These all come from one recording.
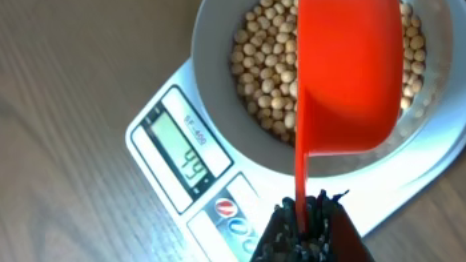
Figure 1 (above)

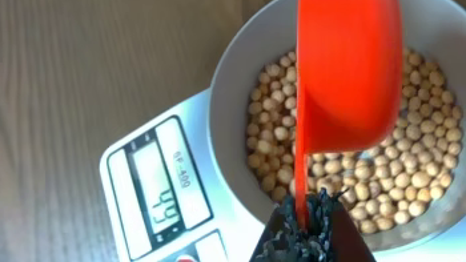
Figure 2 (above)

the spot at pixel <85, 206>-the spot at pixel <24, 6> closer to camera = spot at pixel <85, 206>
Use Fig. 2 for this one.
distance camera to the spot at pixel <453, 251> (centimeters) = 18
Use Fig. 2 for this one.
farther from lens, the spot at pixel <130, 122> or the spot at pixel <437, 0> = spot at pixel <130, 122>
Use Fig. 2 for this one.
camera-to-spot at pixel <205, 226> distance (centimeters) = 24
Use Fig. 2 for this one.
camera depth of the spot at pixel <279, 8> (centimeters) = 19
